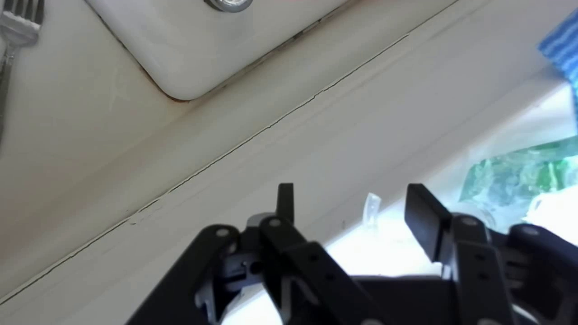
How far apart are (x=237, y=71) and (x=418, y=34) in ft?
0.627

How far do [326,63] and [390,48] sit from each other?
0.066 meters

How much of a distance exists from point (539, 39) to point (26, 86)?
42.6cm

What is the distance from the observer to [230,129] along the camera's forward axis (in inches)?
12.73

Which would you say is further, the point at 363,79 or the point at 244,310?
the point at 363,79

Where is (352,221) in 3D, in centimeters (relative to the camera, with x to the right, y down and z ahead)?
(3.4, 3.2, 18.4)

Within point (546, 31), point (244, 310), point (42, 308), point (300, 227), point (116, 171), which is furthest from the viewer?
point (116, 171)

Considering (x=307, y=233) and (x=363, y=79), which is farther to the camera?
(x=363, y=79)

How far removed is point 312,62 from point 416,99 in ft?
0.384

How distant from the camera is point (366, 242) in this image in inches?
7.50

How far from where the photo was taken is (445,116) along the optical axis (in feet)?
0.713

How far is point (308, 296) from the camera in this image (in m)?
0.085

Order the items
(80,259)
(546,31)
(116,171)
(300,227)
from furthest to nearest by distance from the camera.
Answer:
(116,171) → (80,259) → (546,31) → (300,227)

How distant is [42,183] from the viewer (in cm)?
35.2

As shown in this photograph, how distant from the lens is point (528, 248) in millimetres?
110

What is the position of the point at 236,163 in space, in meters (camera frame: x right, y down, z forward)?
(-0.051, -0.001, 0.315)

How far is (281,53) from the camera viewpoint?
0.371 m

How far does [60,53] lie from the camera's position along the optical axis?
0.306m

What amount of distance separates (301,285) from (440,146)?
5.69 inches

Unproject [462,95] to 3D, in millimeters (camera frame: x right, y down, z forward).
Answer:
(118, -48, 227)

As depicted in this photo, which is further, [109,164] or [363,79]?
[109,164]

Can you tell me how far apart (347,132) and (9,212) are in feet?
1.197

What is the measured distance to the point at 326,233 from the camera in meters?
0.186
